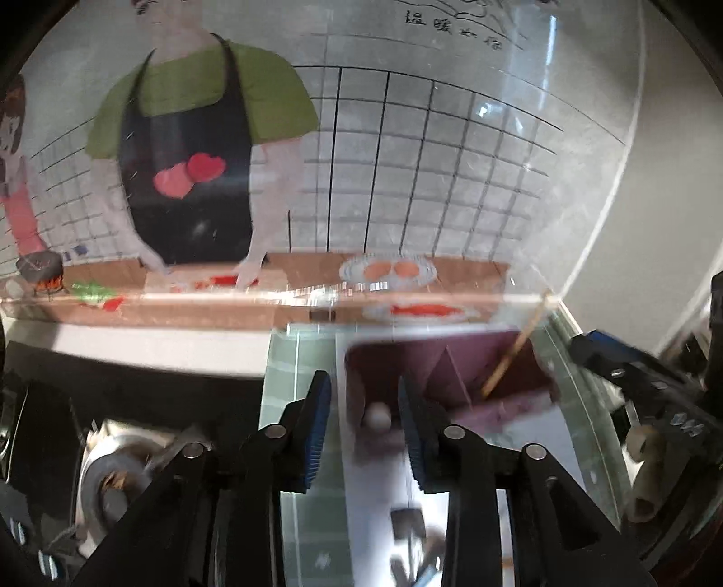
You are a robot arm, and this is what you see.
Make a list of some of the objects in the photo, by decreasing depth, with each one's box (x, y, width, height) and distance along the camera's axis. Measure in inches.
white round object: [362, 304, 118, 21], 14.2 in
white round object: [339, 253, 98, 38], 12.7 in
wooden chopstick: [481, 289, 71, 111], 10.1 in
purple plastic organizer box: [345, 331, 213, 126], 9.4 in
white round object: [363, 402, 29, 30], 7.4 in

